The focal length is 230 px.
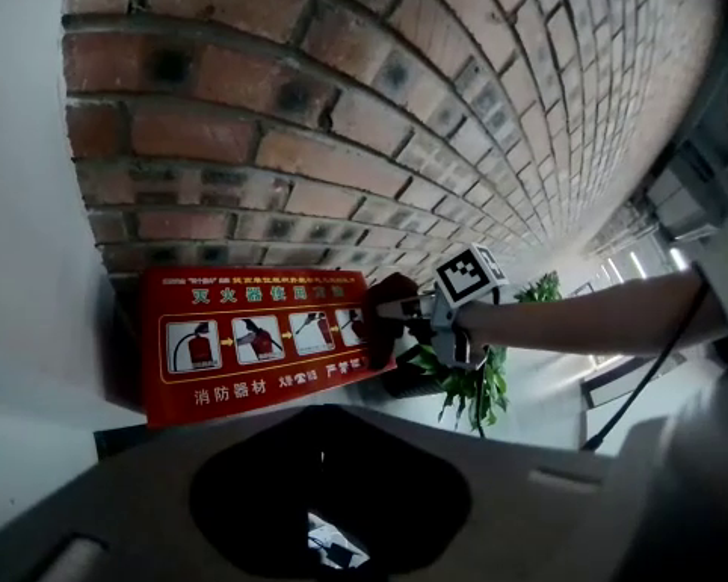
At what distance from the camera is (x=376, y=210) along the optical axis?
0.386 metres

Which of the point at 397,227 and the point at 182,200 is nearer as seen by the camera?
the point at 182,200

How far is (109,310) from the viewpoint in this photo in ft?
0.649

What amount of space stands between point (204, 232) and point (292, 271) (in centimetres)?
14.4

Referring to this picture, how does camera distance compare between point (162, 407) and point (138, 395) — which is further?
point (138, 395)

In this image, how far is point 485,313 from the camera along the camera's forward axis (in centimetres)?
29.1

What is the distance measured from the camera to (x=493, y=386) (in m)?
0.762

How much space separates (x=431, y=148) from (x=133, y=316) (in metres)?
0.585

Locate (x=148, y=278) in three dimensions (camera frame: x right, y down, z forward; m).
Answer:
(-0.261, -0.018, 0.205)

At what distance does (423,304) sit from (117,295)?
48.1cm

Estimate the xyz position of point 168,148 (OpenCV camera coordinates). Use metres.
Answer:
(-0.172, -0.135, 0.142)

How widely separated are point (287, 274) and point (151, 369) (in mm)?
227

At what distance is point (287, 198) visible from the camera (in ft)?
0.901

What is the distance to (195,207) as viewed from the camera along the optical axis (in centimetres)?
21.1

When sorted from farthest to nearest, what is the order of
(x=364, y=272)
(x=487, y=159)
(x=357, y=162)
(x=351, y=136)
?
(x=364, y=272), (x=487, y=159), (x=357, y=162), (x=351, y=136)

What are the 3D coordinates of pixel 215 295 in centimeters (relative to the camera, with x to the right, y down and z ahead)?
(-19.1, 0.5, 25.4)

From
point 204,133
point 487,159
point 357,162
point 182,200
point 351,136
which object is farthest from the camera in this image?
point 487,159

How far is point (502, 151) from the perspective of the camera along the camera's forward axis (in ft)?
1.255

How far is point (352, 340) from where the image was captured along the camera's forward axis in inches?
14.08

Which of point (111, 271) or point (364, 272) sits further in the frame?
point (364, 272)

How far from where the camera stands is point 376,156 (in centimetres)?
28.1

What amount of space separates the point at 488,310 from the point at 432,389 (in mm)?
762

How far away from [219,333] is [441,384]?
771 mm
